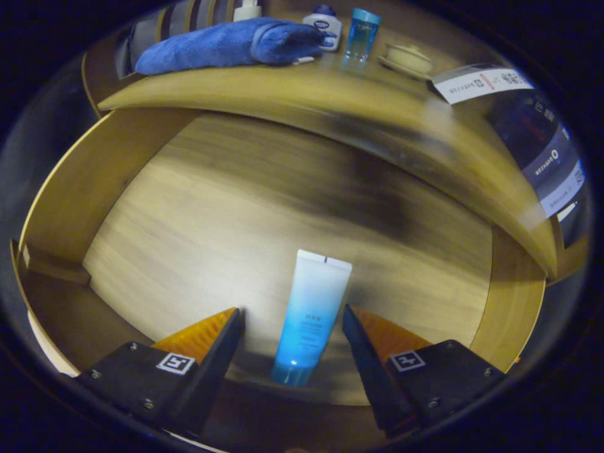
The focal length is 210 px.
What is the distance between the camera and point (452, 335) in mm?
143

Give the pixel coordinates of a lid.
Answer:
(412, 50)

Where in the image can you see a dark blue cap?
(324,10)

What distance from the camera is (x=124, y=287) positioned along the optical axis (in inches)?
5.32

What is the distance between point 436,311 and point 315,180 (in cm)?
19.1

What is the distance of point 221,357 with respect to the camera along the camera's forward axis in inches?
3.38

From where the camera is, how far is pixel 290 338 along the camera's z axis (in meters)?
0.12

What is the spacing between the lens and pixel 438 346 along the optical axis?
6.5 centimetres

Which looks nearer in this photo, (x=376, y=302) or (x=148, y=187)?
(x=376, y=302)

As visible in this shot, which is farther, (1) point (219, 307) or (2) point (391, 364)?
(1) point (219, 307)

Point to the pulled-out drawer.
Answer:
(75, 189)

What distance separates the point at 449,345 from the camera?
0.208 ft

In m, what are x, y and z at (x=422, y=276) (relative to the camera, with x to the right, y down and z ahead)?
(0.114, 0.052, 0.165)

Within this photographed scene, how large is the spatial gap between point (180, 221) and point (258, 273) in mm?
91

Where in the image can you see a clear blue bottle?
[362, 33]

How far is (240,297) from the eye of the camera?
14.9 centimetres

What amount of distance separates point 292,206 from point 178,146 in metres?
0.17

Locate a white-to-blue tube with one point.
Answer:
(309, 314)

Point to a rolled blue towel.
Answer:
(226,45)

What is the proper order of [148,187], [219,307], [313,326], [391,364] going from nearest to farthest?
[391,364] < [313,326] < [219,307] < [148,187]

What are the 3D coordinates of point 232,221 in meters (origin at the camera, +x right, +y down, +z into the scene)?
(-0.060, -0.005, 0.171)

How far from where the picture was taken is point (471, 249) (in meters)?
0.18

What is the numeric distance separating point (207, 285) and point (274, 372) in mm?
96
